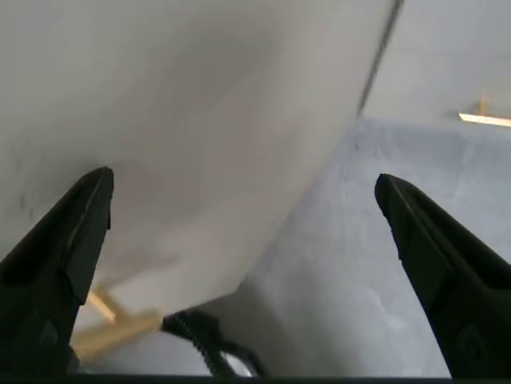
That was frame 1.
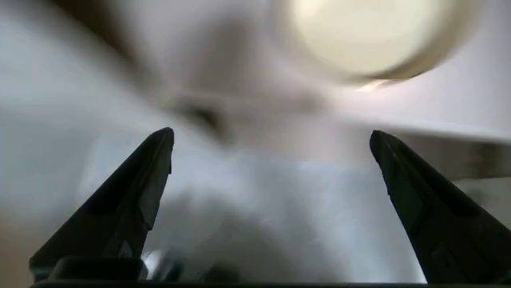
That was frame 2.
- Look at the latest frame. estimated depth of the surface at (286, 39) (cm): 25.7
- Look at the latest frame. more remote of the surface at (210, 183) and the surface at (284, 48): surface at (210, 183)
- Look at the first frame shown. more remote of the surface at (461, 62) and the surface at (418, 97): surface at (418, 97)
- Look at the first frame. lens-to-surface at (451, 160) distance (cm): 75.1
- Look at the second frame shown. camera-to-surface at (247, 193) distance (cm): 65.5
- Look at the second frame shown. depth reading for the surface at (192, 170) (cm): 69.2
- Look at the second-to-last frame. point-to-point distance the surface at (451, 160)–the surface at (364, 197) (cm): 18.9
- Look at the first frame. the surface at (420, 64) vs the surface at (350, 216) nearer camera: surface at (420, 64)
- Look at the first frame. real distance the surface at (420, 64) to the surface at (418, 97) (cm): 9.3
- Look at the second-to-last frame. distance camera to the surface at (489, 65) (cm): 46.8
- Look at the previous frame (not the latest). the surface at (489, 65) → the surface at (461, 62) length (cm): 3.2
